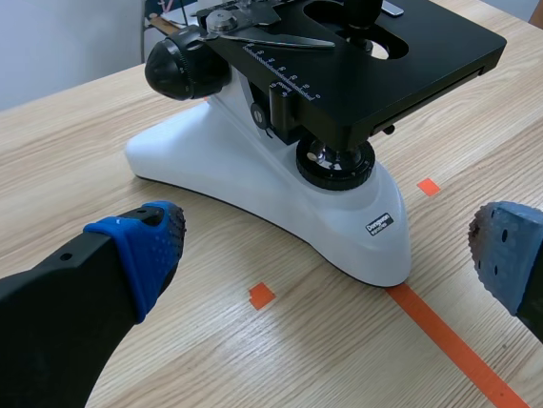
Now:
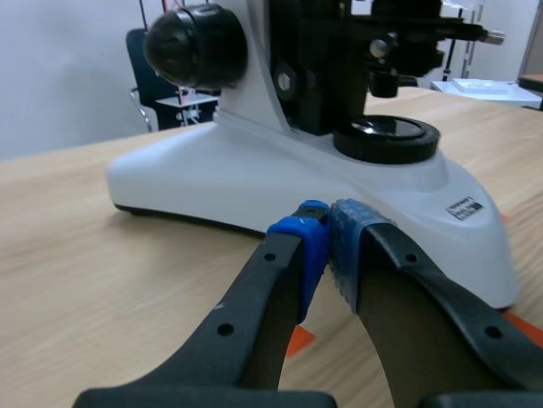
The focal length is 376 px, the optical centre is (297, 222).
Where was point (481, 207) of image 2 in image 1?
[392, 221]
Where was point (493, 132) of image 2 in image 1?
hidden
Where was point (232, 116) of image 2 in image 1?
[223, 106]
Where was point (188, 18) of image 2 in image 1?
[177, 51]
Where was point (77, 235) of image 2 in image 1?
[112, 200]
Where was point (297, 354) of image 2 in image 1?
[263, 308]
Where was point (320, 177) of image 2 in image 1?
[284, 189]
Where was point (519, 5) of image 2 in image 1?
out of view
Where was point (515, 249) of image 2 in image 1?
[432, 224]
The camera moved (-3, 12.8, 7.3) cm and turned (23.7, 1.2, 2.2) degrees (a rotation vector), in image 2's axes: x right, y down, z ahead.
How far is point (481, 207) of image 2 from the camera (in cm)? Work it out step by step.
Match in image 1: (392, 221)
Lens distortion: small
Without the rotation = (392, 221) rotated by (-23.7, -1.2, -2.2) degrees = (395, 381)
Shift in y = 381 - 207 = 174 px
Pixels from centre = 381 - 222 = 159 px
Depth = (focal length × move down - pixels from centre × move ahead) / shift = (376 × 12.8 - 159 × 7.3) / 174 = (4812.8 - 1160.7) / 174 = 3652.1 / 174 = 21.0 cm
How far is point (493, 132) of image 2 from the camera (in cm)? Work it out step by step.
Match in image 1: hidden, so can't triangulate
Depth ≈ 51.7 cm
